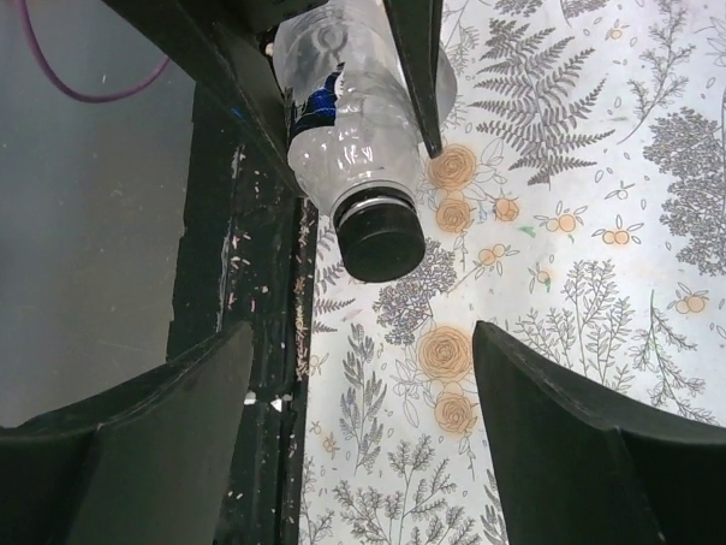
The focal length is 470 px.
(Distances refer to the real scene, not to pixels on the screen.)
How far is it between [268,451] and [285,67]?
289 millimetres

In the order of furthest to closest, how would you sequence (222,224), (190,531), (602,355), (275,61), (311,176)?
(222,224)
(602,355)
(275,61)
(311,176)
(190,531)

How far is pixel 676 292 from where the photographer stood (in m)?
0.302

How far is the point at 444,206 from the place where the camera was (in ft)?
1.213

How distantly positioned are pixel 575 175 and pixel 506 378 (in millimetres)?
275

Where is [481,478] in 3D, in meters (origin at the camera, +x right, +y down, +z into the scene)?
(0.079, 0.138, 0.315)

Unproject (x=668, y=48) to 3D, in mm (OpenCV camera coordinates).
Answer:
(225, -164, 341)

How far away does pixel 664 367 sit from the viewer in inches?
11.59

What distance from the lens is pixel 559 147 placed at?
13.79 inches

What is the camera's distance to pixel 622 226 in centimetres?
32.3

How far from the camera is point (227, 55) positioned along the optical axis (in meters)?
0.170

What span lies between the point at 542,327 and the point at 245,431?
0.805ft

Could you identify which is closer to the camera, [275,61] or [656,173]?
[275,61]

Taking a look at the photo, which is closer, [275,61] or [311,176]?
[311,176]

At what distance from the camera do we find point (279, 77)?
216mm

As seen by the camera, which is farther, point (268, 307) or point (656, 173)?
point (268, 307)

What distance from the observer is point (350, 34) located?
19.8 cm

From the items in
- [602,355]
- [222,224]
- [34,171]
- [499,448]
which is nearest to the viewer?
[499,448]

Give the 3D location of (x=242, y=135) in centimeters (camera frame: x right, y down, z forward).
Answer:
(-11.7, -13.3, 45.8)

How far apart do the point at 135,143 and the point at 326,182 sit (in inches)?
16.44

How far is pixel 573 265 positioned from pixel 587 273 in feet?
0.034

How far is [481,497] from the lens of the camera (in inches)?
12.27

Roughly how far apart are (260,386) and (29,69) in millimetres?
543
